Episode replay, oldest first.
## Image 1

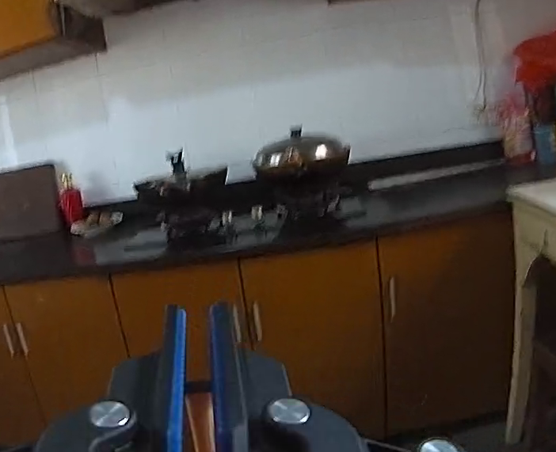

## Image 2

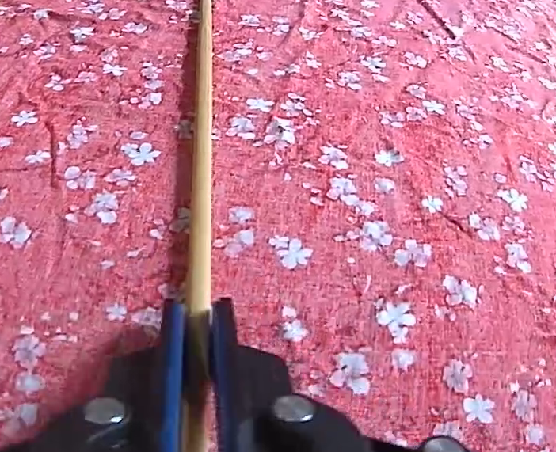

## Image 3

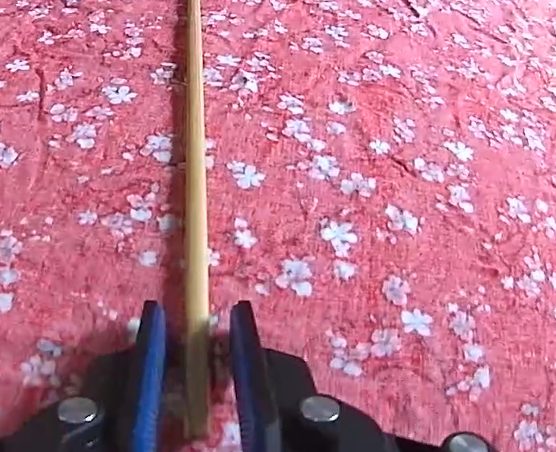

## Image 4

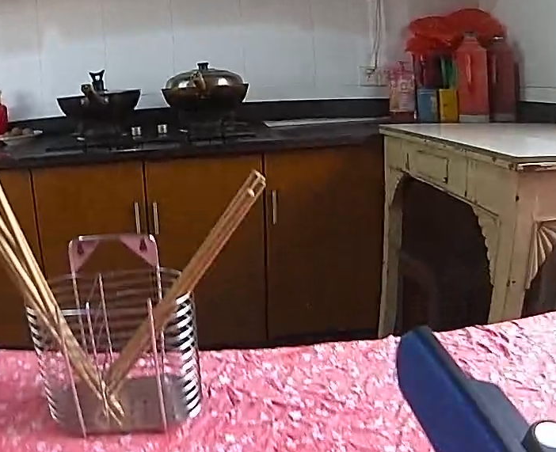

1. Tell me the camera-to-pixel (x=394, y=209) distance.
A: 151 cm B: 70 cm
A
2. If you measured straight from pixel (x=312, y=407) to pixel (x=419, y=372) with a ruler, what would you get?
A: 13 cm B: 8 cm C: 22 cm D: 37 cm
D
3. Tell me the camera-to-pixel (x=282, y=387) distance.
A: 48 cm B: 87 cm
A
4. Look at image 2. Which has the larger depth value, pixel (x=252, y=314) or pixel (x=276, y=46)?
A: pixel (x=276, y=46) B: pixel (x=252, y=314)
A
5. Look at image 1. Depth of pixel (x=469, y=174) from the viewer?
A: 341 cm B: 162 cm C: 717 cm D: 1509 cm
B
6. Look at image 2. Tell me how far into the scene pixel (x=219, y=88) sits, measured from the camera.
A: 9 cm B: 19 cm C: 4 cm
B
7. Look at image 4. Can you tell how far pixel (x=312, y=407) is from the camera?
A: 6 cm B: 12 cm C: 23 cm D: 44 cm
D
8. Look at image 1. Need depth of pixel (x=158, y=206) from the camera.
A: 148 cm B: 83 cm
A
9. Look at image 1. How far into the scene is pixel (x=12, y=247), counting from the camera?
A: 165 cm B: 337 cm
A
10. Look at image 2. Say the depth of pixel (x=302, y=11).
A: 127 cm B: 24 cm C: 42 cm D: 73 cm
B
